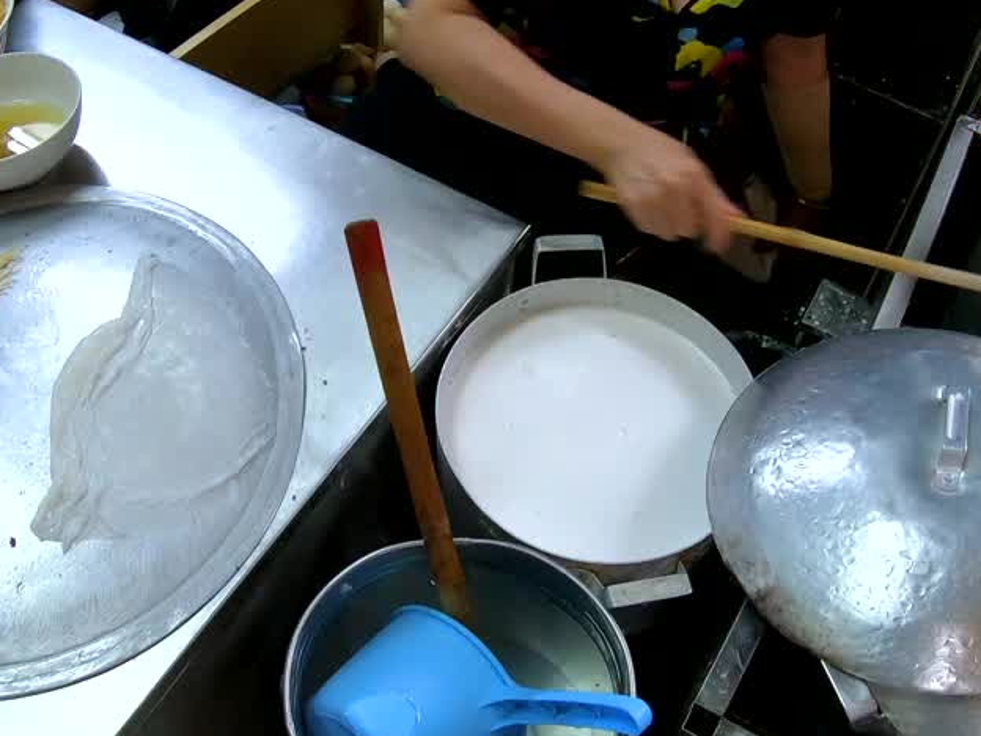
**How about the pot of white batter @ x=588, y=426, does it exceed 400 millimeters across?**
Nope.

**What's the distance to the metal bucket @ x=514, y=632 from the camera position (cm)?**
About 105 centimeters.

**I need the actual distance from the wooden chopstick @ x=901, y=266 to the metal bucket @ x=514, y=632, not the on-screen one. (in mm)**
About 471 millimeters.

